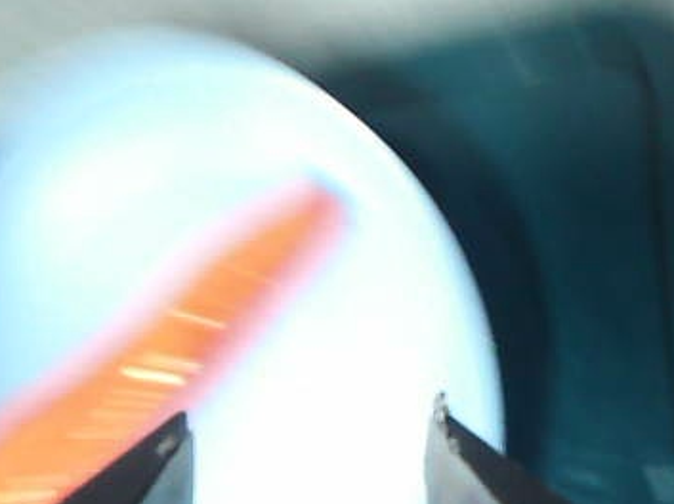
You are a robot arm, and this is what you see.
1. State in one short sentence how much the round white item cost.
I can't tell its price from a photo.
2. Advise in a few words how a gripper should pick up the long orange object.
Grip gently across its narrow width.
3. From the fingertips, how far forward (along the gripper axis) is the carrot at (x=146, y=378)? In inches, please.
Around 4.0 in forward.
4. For the next grasp on the plate at (x=67, y=195), shift left or shift right?
Going by the photo, left.
5. Where does the carrot at (x=146, y=378) sit, left or right, with respect to the gripper?
Confirmed: left.
6. Determine if the end effector, advanced 3 in along its pointing direction, would still be short of the plate at (x=67, y=195).
yes
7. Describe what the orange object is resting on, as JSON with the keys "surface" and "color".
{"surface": "round plate or dish", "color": "white"}
